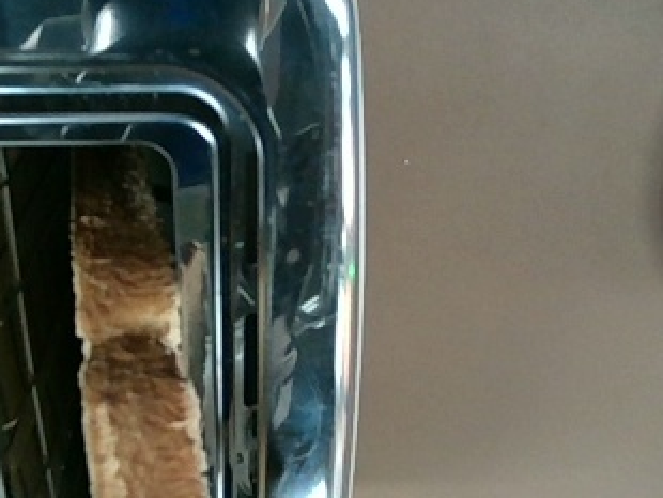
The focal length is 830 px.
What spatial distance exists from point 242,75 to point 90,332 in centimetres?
4.9

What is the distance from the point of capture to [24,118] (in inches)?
4.78

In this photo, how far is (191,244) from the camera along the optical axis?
5.40 inches

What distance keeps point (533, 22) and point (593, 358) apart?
158 millimetres

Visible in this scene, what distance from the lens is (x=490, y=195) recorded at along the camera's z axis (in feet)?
1.12

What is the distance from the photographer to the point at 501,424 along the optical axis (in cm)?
40.1

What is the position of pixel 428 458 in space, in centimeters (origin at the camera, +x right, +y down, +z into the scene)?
(4.5, 10.0, 40.7)

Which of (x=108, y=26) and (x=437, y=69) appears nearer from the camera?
(x=108, y=26)

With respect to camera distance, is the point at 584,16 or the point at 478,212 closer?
the point at 584,16

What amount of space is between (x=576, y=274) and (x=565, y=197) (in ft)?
0.12

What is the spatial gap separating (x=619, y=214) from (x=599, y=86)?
57 millimetres

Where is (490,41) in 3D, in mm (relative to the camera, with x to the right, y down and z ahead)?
(58, -77, 312)

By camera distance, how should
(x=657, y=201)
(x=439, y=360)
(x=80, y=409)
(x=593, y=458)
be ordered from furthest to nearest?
(x=593, y=458), (x=439, y=360), (x=657, y=201), (x=80, y=409)

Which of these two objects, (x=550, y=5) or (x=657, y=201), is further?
(x=657, y=201)

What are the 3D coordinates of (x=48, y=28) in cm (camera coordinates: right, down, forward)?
(-4.1, -3.2, 11.6)

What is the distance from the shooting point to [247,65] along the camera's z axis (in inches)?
4.84

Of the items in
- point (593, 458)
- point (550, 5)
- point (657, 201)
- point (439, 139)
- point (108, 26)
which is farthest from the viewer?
point (593, 458)

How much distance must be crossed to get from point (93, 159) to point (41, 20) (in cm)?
3.9

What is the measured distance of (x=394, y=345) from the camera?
1.225 feet

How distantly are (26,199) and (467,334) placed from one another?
9.87 inches

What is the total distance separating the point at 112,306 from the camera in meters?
0.14

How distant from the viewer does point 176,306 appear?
13.8 cm

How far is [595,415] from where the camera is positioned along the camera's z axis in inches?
15.91
